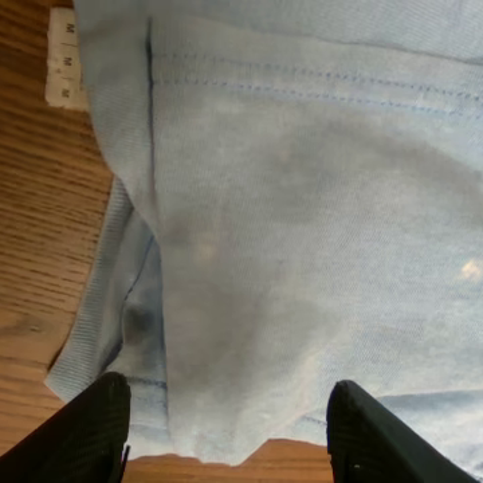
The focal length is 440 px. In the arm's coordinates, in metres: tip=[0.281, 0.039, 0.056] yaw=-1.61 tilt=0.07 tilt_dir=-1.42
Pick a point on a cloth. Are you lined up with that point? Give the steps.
Cloth: pixel (381, 223)
Going straight down, the gripper lands at: (218, 266)
Offset right in the picture: about 0.055 m
Offset up in the picture: about 0.014 m
Picture right, in the arm's axes = (cos(yaw), sin(yaw)) = (cos(-1.61), sin(-1.61)) = (-0.039, -0.999)
Picture up, in the arm's axes = (-sin(yaw), cos(yaw)) = (0.999, -0.039)
Move = offset right * picture right + offset up * picture up = 0.055 * (-0.039, -0.999) + 0.014 * (0.999, -0.039) = (0.012, -0.055) m
Goal = tip + move = (0.281, 0.039) + (0.012, -0.055) = (0.293, -0.016) m
Distance to move = sqrt(0.012^2 + (-0.055)^2) = 0.056 m
Lined up (within 0.02 m)? 0.056 >= 0.02, so no
